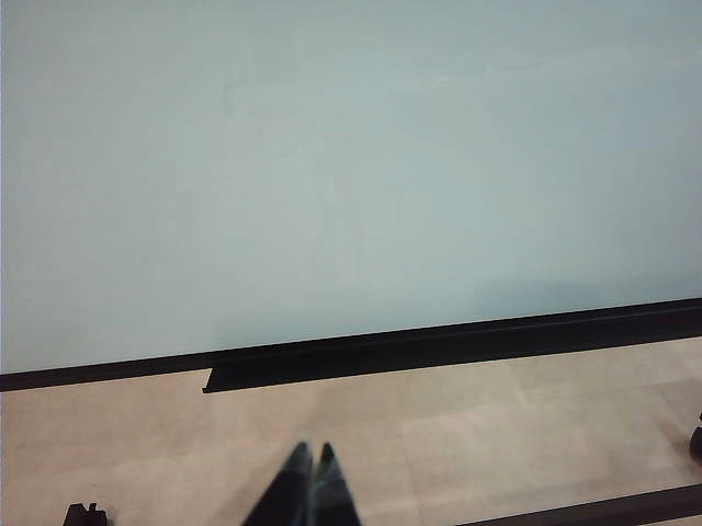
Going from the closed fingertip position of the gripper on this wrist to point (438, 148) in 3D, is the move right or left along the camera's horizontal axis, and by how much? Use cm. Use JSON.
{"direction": "right", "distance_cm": 5.5}

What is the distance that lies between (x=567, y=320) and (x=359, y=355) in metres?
0.164

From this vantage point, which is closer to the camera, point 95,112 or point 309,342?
point 95,112

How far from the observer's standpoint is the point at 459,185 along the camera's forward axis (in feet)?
1.006

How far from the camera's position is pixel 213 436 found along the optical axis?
327 millimetres

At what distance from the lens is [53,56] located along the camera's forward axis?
253mm

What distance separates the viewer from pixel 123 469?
0.311 metres

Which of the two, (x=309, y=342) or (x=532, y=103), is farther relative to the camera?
(x=309, y=342)

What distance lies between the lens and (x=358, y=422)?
327 millimetres

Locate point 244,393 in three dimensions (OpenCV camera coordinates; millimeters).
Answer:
(-83, 93, 356)

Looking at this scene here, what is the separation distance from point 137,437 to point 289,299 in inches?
5.25

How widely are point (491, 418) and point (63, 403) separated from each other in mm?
300

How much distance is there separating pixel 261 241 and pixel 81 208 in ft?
0.350

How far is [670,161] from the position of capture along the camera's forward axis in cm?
30.7

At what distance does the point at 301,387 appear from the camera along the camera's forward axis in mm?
356

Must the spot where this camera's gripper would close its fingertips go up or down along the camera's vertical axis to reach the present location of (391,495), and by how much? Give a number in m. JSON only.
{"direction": "down", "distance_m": 0.093}

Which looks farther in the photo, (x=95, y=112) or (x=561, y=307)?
(x=561, y=307)

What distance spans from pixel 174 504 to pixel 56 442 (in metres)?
0.107

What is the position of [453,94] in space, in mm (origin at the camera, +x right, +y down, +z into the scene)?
(51, -93, 273)

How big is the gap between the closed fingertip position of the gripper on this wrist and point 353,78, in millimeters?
217

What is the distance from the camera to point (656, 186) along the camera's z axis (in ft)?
1.042

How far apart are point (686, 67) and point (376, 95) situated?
0.559 feet

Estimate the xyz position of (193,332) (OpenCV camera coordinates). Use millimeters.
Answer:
(-122, 50, 365)

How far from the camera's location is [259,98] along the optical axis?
0.267m

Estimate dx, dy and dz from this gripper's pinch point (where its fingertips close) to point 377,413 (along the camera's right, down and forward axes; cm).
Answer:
(2.1, 6.2, 23.7)
